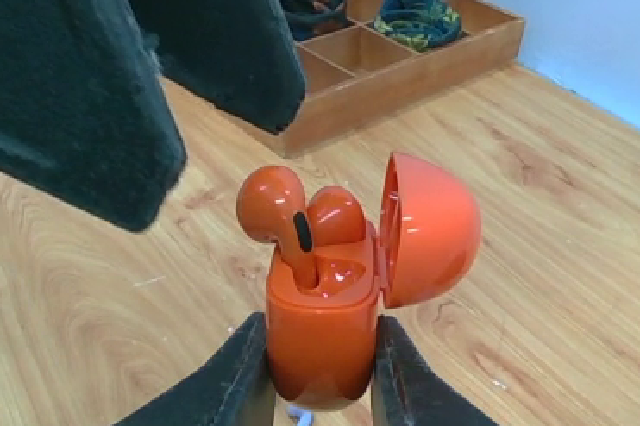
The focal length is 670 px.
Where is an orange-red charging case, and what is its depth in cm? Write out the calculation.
Pixel: (421, 249)
Opposite edges: (273, 377), (447, 172)
Size in pixels = sqrt((447 - 273)^2 + (377 - 172)^2) = 269 px
Actual size ≈ 4.9 cm
Distance = focal length * actual size / size in pixels = 670 * 4.9 / 269 = 12.2 cm
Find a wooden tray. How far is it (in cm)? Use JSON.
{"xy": [383, 83], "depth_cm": 61.9}
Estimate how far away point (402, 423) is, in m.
0.089
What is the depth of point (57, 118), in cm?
7.8
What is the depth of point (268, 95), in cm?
14.3
